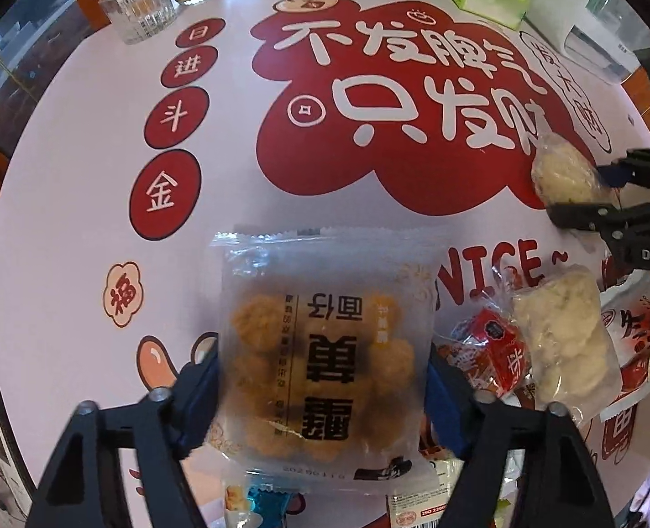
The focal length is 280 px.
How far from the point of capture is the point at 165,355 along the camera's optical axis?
0.13 metres

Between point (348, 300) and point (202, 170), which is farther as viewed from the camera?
point (202, 170)

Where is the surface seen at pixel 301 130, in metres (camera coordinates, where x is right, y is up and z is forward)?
(-0.014, 0.083, 0.161)

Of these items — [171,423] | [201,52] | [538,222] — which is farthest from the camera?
[201,52]

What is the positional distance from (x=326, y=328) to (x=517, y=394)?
0.12m

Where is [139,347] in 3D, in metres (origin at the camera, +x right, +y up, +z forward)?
(-0.106, -0.048, 0.130)

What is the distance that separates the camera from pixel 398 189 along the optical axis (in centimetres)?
15.3

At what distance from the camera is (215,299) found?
5.42 inches

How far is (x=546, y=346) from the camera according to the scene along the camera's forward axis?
0.335 ft

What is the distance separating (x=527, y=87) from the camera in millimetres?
185

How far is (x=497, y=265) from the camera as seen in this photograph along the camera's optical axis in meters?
0.14

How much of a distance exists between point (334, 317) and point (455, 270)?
0.09m

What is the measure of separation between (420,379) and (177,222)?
0.484 ft

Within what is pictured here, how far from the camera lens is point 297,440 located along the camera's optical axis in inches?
3.26

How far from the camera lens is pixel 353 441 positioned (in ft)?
0.27

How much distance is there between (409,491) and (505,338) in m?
0.08

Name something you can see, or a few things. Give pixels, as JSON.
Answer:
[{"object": "round worktop", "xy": [69, 213]}]

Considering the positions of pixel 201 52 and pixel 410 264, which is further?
pixel 201 52
